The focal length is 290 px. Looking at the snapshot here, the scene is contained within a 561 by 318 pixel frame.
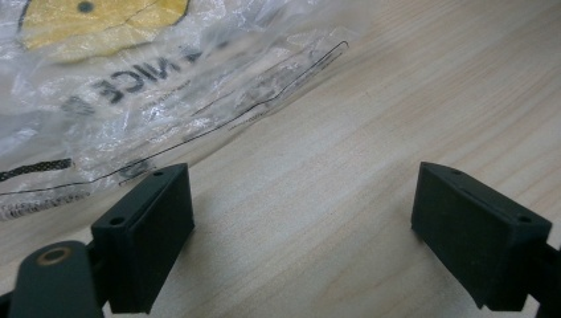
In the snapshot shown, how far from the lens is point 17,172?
11.2cm

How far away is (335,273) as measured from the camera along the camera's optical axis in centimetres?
9.6

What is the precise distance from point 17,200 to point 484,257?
0.150m

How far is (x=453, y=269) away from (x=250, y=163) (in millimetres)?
75

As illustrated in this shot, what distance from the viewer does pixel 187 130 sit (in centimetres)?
12.2

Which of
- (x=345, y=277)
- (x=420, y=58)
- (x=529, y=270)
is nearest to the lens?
(x=529, y=270)

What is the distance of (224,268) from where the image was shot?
0.097 m

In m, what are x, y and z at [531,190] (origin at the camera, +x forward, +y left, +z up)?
(0.111, -0.098, -0.012)

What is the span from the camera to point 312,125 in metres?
0.124

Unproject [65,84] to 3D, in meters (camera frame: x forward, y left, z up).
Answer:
(0.133, 0.100, 0.035)

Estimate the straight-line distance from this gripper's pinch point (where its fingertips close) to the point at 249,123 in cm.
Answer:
3.4

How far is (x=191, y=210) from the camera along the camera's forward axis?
91mm

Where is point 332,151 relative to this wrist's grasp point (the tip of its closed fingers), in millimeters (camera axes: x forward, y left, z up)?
(4, -12, 11)

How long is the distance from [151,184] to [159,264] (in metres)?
0.020

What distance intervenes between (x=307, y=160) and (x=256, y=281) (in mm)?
49

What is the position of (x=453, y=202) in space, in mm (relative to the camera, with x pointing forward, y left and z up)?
(71, -43, -11)

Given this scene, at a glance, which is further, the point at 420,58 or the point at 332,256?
the point at 420,58

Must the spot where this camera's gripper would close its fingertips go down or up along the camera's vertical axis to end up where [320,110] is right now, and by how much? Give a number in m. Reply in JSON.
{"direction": "up", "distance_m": 0.029}

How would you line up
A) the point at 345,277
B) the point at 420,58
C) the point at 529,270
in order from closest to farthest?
the point at 529,270, the point at 345,277, the point at 420,58

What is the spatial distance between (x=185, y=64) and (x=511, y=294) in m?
0.144

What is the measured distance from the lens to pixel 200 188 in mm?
110

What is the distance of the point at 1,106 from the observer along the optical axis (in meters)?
0.126

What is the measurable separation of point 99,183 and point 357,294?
103 mm

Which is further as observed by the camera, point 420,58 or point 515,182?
point 420,58

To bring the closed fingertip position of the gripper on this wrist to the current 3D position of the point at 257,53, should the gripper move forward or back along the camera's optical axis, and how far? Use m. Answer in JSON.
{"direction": "forward", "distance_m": 0.029}

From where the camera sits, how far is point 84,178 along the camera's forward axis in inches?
4.38
